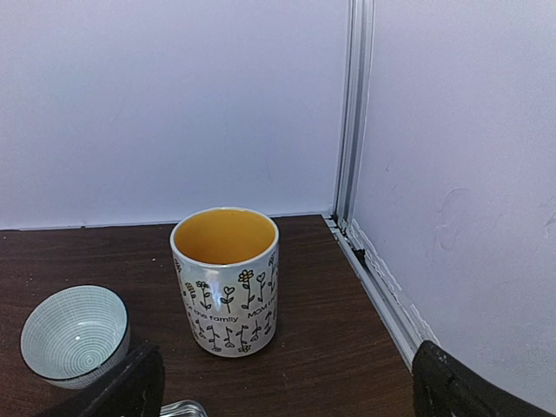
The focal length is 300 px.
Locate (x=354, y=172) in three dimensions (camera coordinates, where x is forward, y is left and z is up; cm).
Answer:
(49.2, -12.4, 5.9)

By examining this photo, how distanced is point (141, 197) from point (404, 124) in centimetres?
42.8

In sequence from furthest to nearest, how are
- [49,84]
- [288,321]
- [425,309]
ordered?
[49,84] → [425,309] → [288,321]

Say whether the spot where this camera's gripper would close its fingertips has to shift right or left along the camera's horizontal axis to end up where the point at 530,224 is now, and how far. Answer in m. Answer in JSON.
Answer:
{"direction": "right", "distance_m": 0.198}

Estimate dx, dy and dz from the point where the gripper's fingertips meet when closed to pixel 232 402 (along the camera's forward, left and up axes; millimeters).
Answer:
(120, 44, -113)

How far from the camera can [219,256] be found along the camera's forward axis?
0.274 m

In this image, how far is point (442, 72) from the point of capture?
0.262 metres

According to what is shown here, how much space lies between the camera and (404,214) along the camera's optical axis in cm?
36.6

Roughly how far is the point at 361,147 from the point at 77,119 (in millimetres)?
475

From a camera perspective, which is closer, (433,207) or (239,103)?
(433,207)

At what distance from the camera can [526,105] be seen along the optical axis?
0.554 ft

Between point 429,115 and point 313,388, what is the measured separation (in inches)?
12.16

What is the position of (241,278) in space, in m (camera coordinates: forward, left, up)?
(0.205, 0.030, -0.051)

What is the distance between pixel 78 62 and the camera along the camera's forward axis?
34.8cm

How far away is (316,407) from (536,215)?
240 mm

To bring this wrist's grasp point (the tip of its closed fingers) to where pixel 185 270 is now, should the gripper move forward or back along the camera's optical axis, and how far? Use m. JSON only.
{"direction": "forward", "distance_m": 0.115}

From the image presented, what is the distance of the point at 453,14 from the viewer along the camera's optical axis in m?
0.224

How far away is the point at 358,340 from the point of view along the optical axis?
277 mm

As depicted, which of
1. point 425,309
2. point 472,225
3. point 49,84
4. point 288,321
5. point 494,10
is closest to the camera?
point 494,10

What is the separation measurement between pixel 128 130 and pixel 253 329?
0.364 m

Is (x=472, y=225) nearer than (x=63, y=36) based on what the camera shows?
Yes

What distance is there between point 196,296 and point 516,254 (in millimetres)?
267

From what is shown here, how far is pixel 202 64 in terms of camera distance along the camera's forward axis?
39.6cm

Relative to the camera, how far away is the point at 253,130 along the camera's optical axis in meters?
0.456

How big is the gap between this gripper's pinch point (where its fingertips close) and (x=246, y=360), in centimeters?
18.8

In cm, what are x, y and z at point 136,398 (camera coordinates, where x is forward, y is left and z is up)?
(7.3, 4.7, -6.2)

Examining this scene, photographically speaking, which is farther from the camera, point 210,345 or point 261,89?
point 261,89
